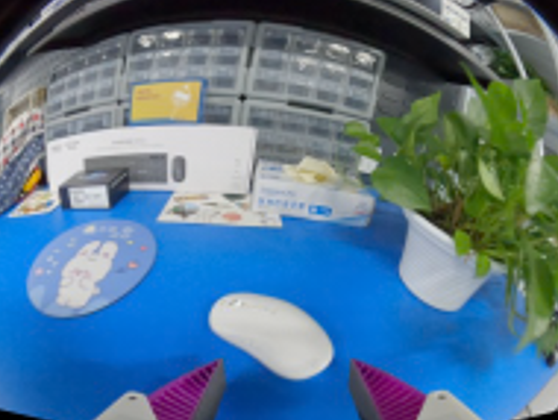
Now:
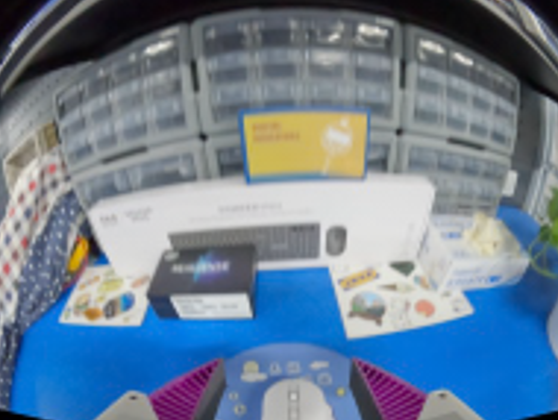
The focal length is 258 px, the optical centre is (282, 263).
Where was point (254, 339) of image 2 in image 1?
[103, 217]
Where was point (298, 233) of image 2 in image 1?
[154, 161]
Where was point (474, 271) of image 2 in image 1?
[287, 194]
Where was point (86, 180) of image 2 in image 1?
[52, 126]
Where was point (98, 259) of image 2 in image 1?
[43, 187]
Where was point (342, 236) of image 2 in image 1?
[182, 165]
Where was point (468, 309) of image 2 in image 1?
[276, 224]
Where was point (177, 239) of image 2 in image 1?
[88, 162]
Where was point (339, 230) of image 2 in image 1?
[180, 160]
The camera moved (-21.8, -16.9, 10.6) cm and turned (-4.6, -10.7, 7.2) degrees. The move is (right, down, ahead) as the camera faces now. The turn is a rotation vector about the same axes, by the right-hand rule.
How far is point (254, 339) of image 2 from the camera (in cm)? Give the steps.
Same point in image 1: (103, 217)
Lens distortion: too large to triangulate
Estimated depth ≈ 30.6 cm
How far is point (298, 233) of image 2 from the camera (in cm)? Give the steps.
Same point in image 1: (154, 161)
Lens distortion: too large to triangulate
Estimated depth ≈ 35.4 cm
